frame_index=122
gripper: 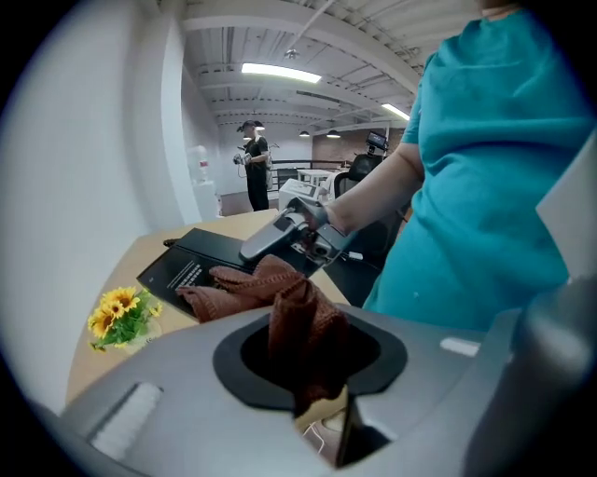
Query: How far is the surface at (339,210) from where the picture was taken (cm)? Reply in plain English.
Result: The camera is 24.8 cm from the surface at (339,210).
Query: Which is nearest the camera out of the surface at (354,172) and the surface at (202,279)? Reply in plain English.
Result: The surface at (202,279) is closer to the camera.
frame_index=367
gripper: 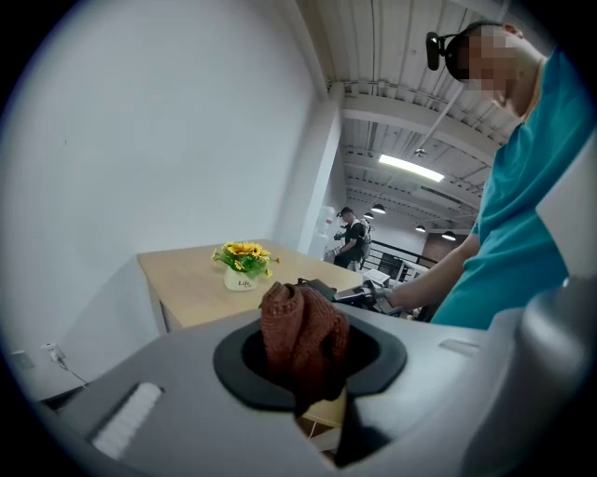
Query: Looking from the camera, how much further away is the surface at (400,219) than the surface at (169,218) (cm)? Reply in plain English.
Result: About 344.1 cm further away.
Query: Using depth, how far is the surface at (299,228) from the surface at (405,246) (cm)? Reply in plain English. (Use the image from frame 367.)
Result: It's about 422.5 cm.
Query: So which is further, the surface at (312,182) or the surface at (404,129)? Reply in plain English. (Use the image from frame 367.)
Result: The farther one is the surface at (404,129).
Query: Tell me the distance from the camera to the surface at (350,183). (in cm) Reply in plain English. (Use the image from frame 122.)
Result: It's 86.2 cm away.
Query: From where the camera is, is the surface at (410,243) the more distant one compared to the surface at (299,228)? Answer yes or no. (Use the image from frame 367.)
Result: yes
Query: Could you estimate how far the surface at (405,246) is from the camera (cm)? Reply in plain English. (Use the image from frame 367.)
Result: Depth: 395.7 cm.
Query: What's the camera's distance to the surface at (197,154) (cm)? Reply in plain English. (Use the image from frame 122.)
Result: About 131.4 cm.
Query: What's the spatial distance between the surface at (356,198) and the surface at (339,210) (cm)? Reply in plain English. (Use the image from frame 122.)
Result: It's about 4.1 cm.
